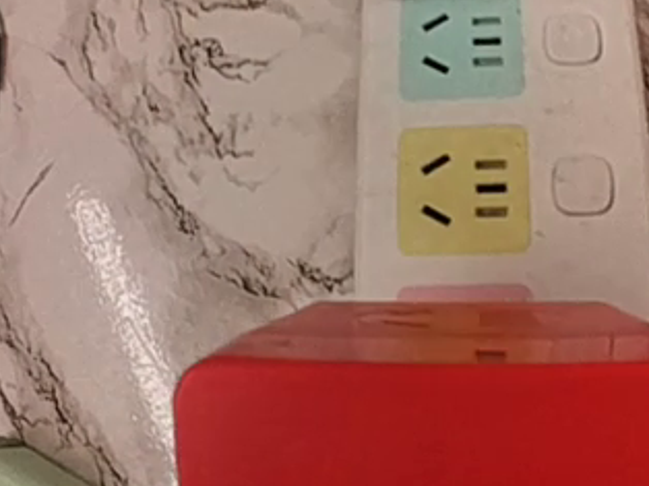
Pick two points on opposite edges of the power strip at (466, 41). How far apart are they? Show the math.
Actual span ≈ 7.7 cm
Endpoints: (362, 41), (637, 41)
Apparent span = 637 - 362 = 275 px
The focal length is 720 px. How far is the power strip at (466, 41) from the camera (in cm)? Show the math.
Depth = focal length * actual span / apparent span = 720 * 7.7 / 275 = 20.2 cm
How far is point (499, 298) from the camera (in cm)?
17.6
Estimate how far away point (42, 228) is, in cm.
22.9
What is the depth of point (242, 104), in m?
0.231
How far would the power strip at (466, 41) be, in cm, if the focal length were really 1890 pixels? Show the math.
Depth = focal length * actual span / apparent span = 1890 * 7.7 / 275 = 52.9 cm
